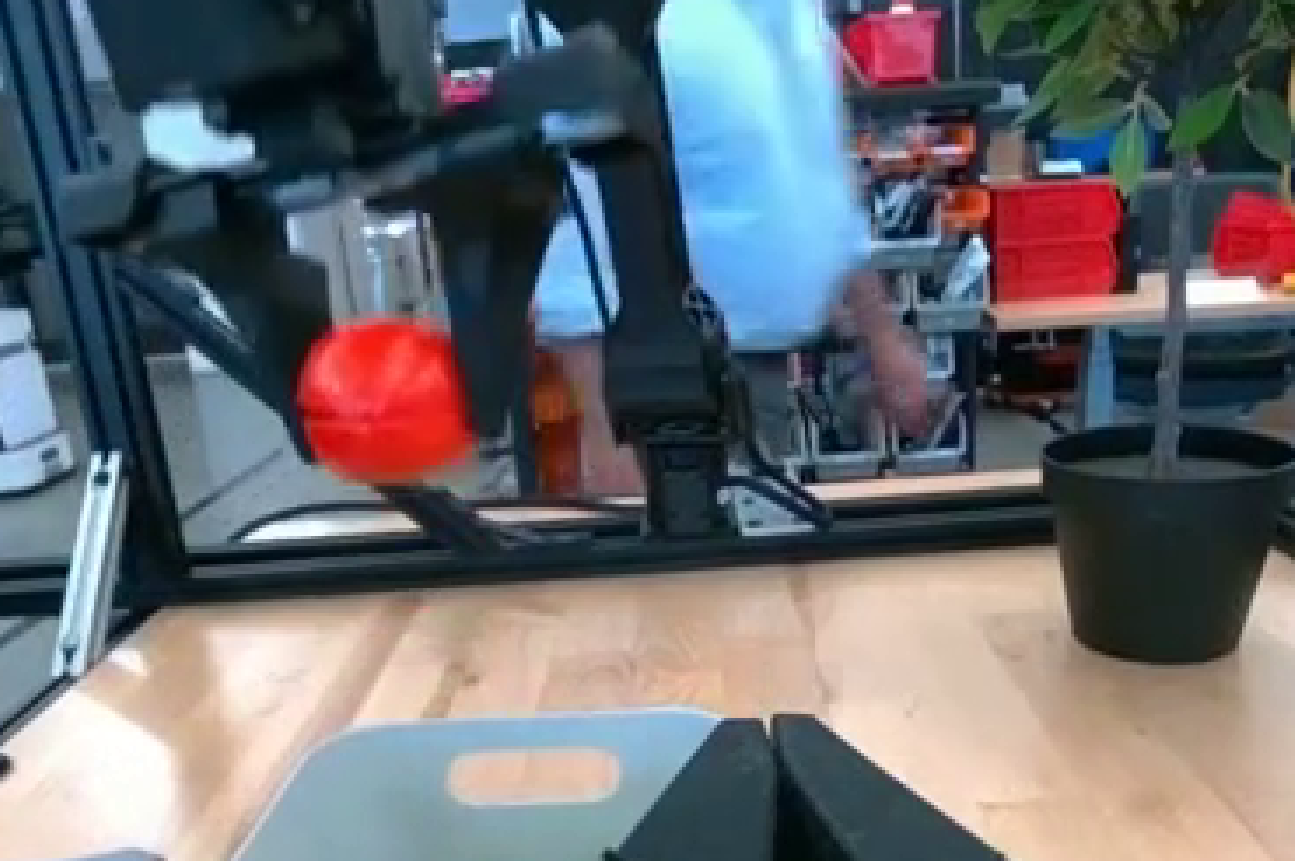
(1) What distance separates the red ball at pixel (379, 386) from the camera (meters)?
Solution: It's roughly 0.321 meters from the lens.
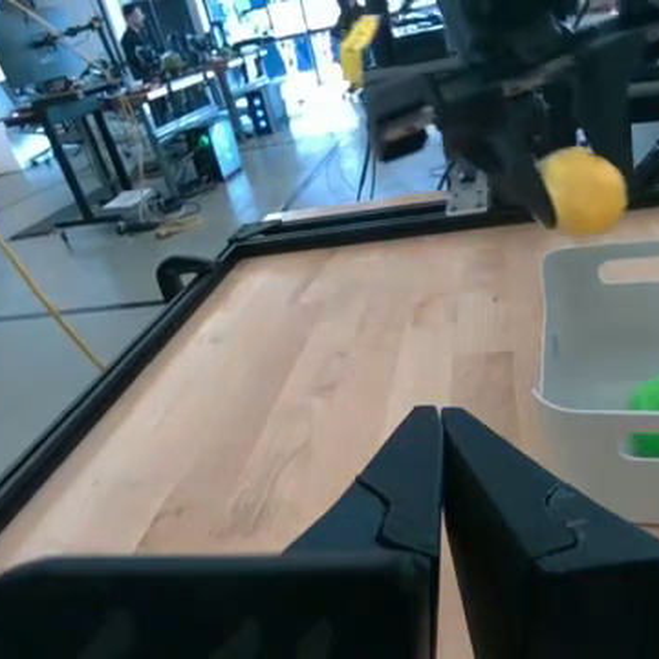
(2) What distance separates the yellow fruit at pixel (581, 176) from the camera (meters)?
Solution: It's roughly 0.291 meters from the lens.
